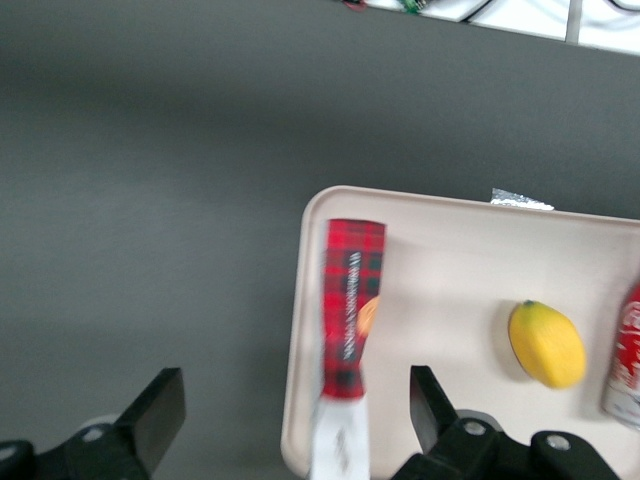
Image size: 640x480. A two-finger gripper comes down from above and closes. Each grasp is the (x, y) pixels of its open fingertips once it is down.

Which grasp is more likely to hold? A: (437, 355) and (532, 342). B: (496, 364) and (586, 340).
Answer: B

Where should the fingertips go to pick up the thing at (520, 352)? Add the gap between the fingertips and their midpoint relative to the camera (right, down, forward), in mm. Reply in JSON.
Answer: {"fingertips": [[533, 291], [544, 391]], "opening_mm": 90, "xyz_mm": [192, 85, 342]}

